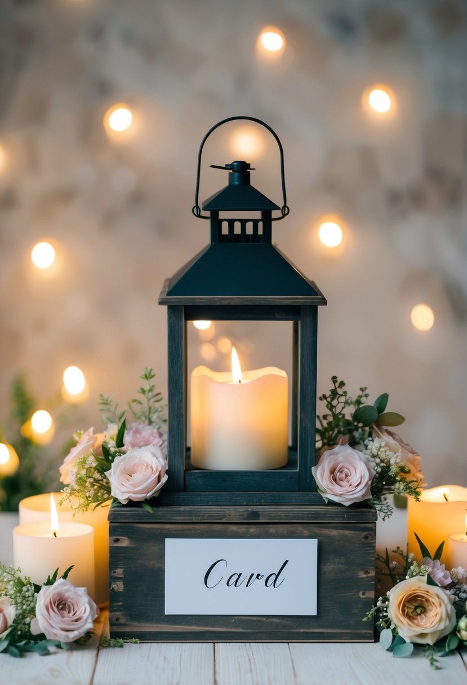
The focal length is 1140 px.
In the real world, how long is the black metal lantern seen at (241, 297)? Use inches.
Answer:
Probably 15.4 inches.
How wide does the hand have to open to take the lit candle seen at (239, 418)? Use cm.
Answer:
It measures about 9.7 centimetres.
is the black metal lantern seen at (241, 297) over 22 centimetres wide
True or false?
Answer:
False.
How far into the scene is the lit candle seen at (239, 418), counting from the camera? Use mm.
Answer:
1167 millimetres from the camera.
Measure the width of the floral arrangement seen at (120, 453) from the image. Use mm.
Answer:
About 106 millimetres, judging by the image.
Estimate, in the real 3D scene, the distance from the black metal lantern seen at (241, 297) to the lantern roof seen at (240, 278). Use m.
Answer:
Approximately 0.024 metres.
